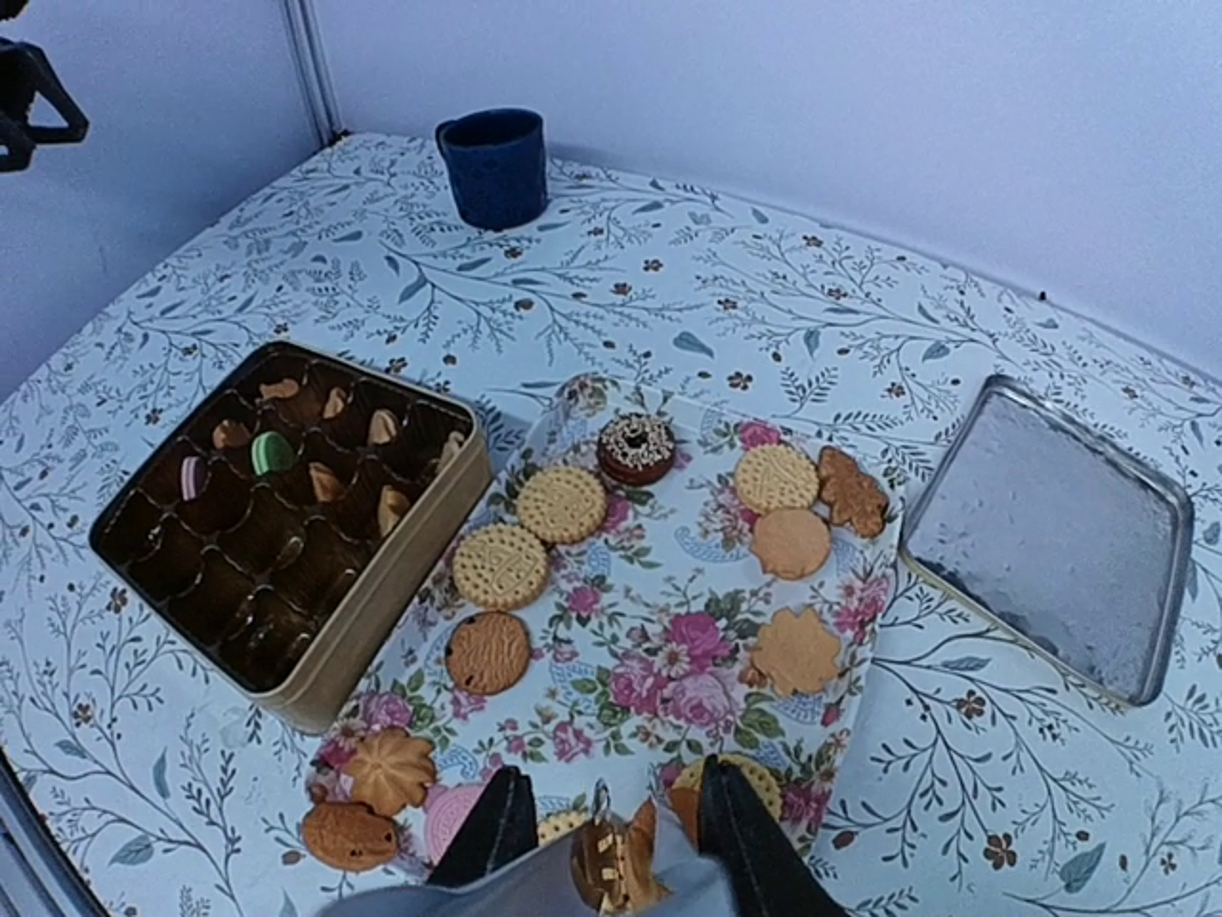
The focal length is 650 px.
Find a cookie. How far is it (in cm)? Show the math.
Location: (503, 566)
Edges: (453, 567), (548, 567)
Span in the image = 548 - 453 = 95 px
True span ~ 4.8 cm
Depth = focal length * true span / span in the image = 650 * 4.8 / 95 = 32.8 cm
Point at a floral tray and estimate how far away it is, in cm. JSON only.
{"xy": [659, 660], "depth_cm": 29.4}
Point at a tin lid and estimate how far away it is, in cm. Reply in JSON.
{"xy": [1051, 535], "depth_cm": 32.7}
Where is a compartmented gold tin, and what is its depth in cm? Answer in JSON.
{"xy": [384, 631], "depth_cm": 29.2}
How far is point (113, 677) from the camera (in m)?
0.285
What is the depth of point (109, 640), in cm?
29.9
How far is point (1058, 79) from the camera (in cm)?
36.6
